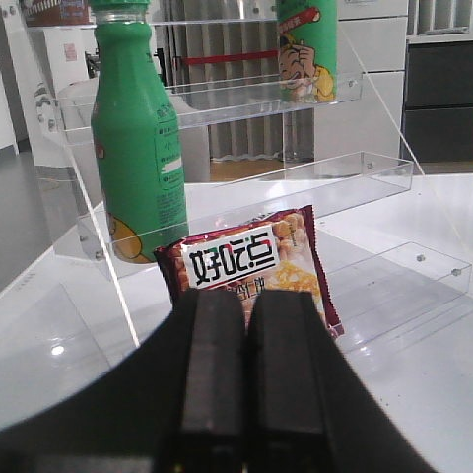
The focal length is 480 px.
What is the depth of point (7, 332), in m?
0.493
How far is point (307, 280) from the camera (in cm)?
40.7
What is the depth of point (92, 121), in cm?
36.6
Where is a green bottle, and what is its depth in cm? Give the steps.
Position in the image: (135, 120)
Edge pixels: (92, 134), (177, 124)
Size in the image = √((177 - 92)² + (134 - 124)²) = 86 px
Real size ≈ 6.4 cm
Distance from the camera = focal length · real size / size in the image = 480 · 6.4 / 86 = 35.7 cm
